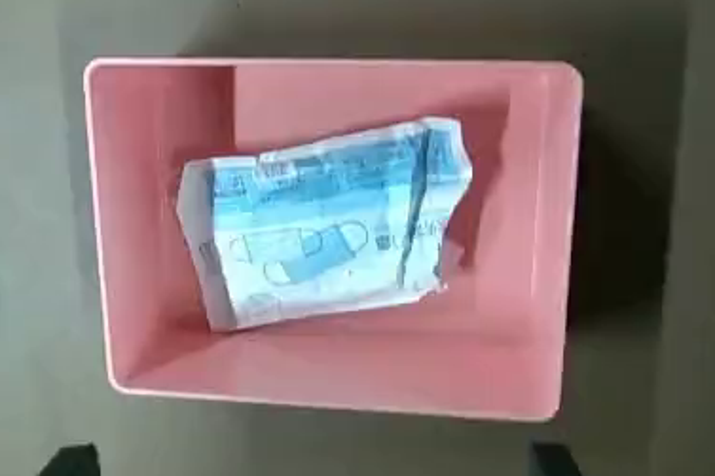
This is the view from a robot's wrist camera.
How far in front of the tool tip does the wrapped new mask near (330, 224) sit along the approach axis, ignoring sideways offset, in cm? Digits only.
41.5

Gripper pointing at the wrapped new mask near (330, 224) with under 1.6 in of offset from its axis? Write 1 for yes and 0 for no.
1

